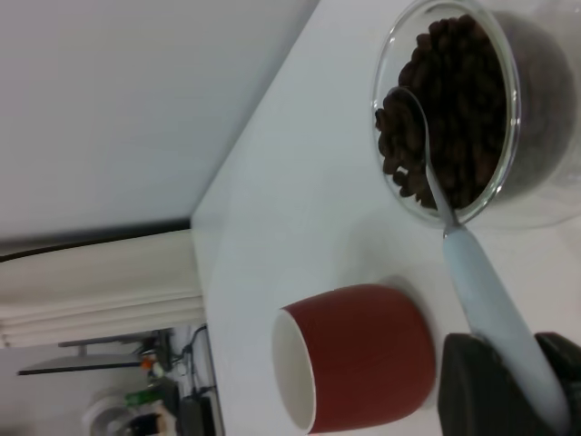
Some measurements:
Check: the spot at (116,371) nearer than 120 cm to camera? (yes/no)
no
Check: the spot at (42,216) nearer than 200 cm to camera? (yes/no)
yes
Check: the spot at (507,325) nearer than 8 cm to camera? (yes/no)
no
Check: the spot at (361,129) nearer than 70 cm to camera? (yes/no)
yes
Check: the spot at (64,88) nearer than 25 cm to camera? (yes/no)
no
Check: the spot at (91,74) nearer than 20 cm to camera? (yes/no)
no
